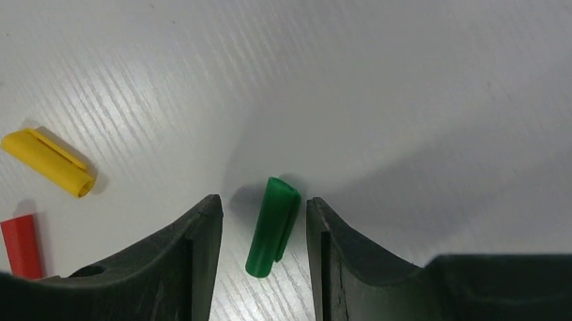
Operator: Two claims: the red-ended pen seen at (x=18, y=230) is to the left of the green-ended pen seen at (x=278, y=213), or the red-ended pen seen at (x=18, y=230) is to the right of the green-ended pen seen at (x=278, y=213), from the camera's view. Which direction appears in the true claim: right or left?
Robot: left
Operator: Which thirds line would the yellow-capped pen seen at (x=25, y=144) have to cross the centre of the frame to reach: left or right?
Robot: right
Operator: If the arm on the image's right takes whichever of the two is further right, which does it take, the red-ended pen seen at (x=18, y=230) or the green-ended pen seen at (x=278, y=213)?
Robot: the green-ended pen
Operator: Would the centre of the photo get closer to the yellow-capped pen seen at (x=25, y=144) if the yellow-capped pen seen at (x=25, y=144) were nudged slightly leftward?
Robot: no
